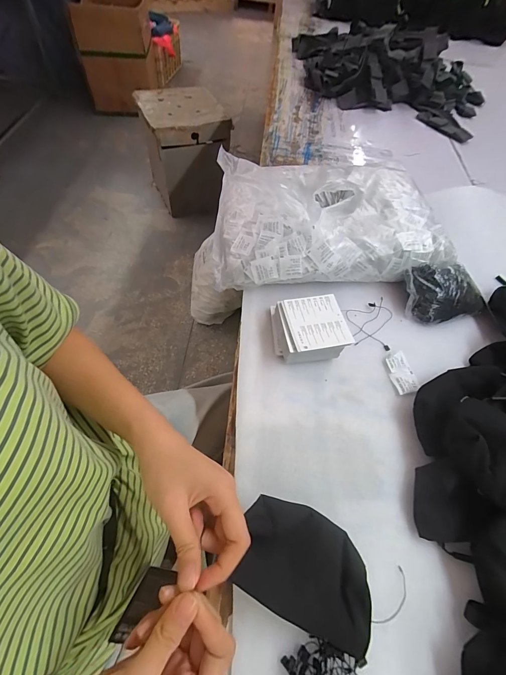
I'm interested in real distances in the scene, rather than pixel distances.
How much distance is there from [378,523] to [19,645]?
37.3cm

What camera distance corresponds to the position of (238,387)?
48.9 cm

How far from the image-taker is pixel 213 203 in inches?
71.18

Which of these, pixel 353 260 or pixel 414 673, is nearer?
pixel 414 673

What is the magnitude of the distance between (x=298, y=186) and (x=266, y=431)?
0.494 metres

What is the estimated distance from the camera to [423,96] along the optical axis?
1.120 m

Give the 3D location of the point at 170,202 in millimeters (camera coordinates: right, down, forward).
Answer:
(-507, -836, 1935)

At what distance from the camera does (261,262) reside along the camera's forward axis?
55.9 cm

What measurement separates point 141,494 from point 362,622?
0.269 m

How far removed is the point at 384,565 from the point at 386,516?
5.4cm

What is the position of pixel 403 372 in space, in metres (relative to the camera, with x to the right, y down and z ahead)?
(0.251, 0.058, 0.522)

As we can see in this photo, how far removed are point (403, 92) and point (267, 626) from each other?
1.494 metres

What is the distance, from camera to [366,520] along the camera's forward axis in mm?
402

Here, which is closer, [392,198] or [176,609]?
[176,609]

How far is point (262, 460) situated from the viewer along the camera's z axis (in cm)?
43.5

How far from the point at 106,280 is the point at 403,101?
4.790 feet

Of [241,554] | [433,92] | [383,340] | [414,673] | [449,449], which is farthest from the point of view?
[433,92]

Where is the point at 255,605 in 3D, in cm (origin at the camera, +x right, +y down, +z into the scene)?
(0.3, 29.4, 34.4)

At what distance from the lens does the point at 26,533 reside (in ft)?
0.668

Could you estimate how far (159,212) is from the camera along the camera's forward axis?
1938 millimetres

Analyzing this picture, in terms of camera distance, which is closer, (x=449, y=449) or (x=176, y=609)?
(x=176, y=609)

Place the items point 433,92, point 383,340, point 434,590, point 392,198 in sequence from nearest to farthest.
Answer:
point 434,590 → point 383,340 → point 392,198 → point 433,92

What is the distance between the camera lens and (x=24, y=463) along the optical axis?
198 mm
